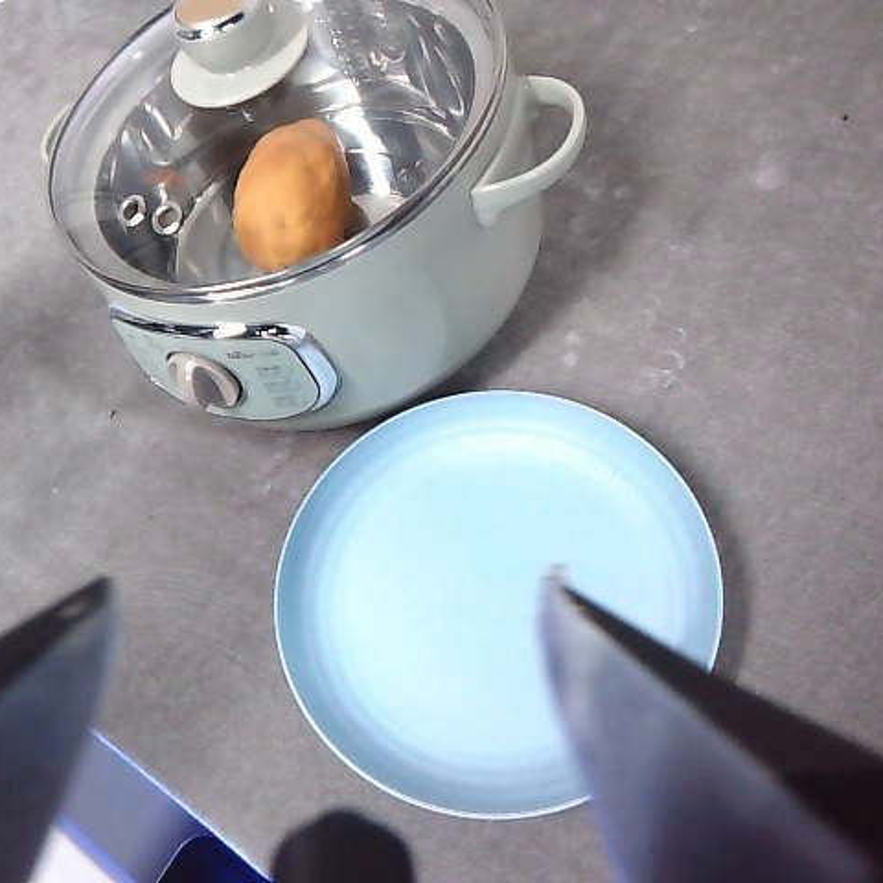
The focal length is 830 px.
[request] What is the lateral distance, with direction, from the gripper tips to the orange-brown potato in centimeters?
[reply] Roughly 2 cm left.
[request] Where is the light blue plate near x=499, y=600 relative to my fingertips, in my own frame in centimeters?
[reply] 8 cm right, 14 cm down and 22 cm forward in the hand's frame.
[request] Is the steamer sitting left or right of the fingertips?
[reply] Right, no doubt.
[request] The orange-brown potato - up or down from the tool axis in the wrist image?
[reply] Needs to go up.
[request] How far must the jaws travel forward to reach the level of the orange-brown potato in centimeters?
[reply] About 33 cm.
